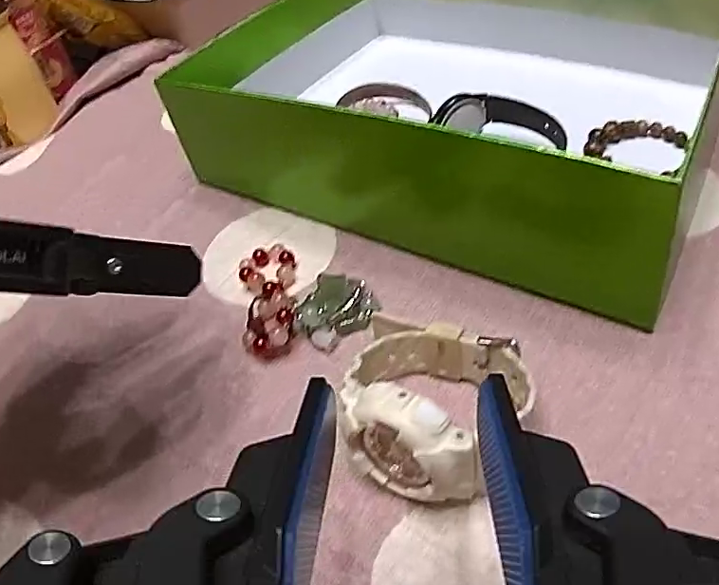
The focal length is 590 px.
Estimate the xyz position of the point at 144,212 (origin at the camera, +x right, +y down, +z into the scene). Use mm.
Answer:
(-135, -48, 346)

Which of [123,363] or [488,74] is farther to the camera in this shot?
[488,74]

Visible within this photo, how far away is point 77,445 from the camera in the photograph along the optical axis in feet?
0.77

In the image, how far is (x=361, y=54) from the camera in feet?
1.39

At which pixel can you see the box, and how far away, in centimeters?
[419,190], 23.2 centimeters

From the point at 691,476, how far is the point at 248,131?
9.63 inches

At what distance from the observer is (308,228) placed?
0.986 feet

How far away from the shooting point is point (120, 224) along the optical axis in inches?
13.50

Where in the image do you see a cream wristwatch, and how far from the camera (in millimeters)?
[410, 418], 167 millimeters

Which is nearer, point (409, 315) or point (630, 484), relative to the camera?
point (630, 484)

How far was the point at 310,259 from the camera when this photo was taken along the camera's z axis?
0.932 ft

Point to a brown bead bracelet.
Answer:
[634,130]

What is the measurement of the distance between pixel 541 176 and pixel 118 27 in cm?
51.4

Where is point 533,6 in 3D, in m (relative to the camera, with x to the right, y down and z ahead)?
(0.113, -0.189, 0.342)

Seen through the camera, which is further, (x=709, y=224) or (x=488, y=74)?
(x=488, y=74)

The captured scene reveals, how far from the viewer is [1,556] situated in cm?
20.1

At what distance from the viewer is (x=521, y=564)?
72 mm

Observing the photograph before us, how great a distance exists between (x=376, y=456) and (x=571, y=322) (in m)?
0.10

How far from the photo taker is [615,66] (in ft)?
1.11

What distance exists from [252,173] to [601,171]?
0.627 ft
